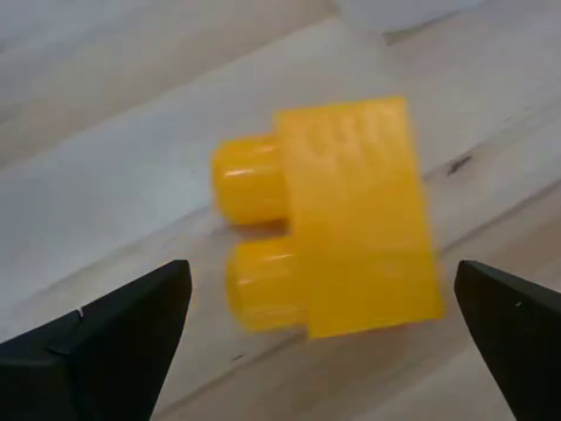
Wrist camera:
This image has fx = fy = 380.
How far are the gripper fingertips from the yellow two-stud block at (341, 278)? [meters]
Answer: 0.008 meters
